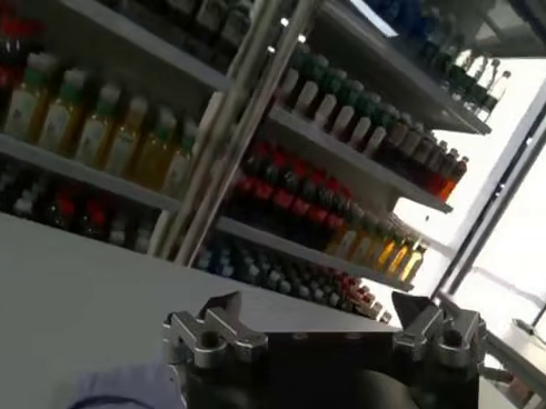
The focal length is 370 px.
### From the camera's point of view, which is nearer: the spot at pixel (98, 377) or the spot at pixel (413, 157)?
spot at pixel (98, 377)

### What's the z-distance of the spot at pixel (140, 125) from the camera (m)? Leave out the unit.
0.98

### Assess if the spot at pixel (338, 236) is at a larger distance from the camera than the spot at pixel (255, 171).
yes

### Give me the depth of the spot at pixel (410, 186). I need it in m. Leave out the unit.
1.29

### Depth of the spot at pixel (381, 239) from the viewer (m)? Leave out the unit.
1.32

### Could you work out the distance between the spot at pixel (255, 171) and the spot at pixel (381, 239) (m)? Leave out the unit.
0.56

